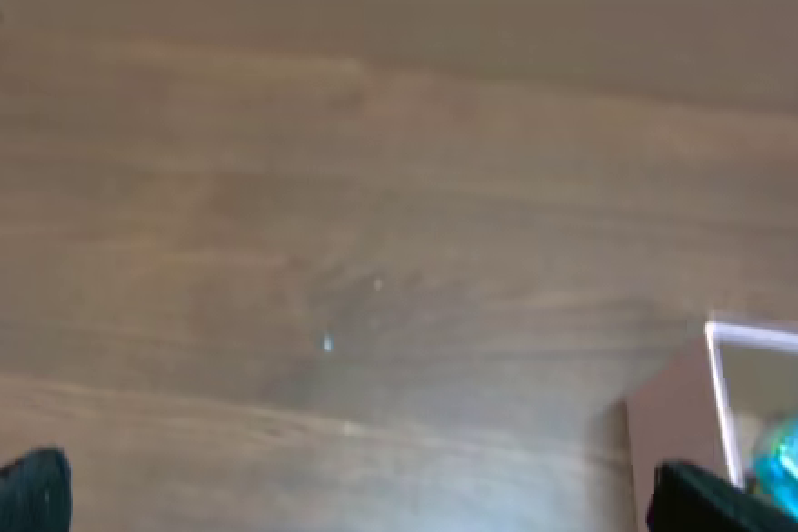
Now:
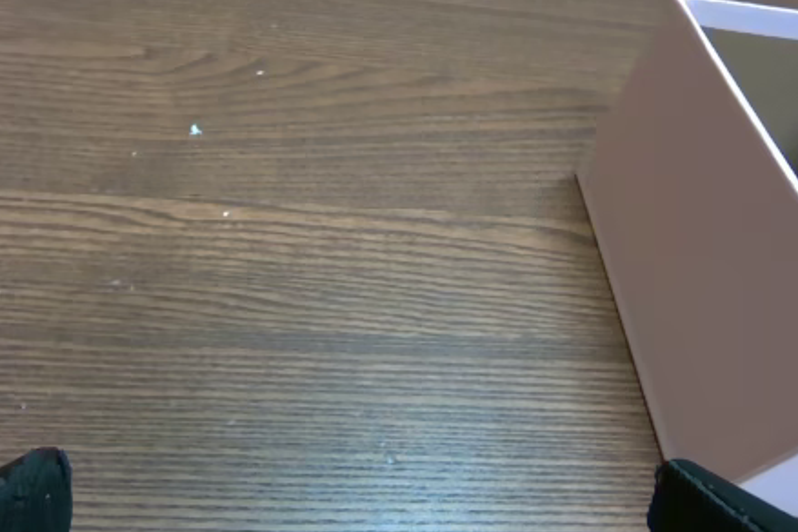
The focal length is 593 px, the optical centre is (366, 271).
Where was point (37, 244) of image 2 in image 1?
[218, 449]
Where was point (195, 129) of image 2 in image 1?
[327, 342]
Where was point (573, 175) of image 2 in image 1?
[622, 398]
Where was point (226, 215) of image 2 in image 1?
[347, 430]
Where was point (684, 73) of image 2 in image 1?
[703, 395]
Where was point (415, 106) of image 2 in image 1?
[498, 320]
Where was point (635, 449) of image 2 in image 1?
out of view
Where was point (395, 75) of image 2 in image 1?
[485, 285]
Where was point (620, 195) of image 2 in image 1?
[652, 448]
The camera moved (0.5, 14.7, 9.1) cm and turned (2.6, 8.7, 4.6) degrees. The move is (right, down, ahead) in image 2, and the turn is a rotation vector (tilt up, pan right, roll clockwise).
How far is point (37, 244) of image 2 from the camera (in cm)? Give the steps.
In image 1: (218, 449)
Lens distortion: small
Without the rotation = (218, 449) rotated by (-2.6, -8.7, -4.6) degrees = (132, 505)
Parallax in y = 505 - 244 = 261 px
Pixels from centre = 505 - 271 = 234 px
Depth = (focal length × move down - pixels from centre × move ahead) / parallax = (593 × 14.7 - 234 × 9.1) / 261 = (8717.1 - 2129.4) / 261 = 6587.7 / 261 = 25.2 cm
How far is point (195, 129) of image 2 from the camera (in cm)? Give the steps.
In image 1: (327, 342)
Lens distortion: small
Without the rotation = (327, 342) rotated by (-2.6, -8.7, -4.6) degrees = (242, 378)
Parallax in y = 378 - 129 = 249 px
Pixels from centre = 378 - 271 = 107 px
Depth = (focal length × move down - pixels from centre × move ahead) / parallax = (593 × 14.7 - 107 × 9.1) / 249 = (8717.1 - 973.7) / 249 = 7743.4 / 249 = 31.1 cm
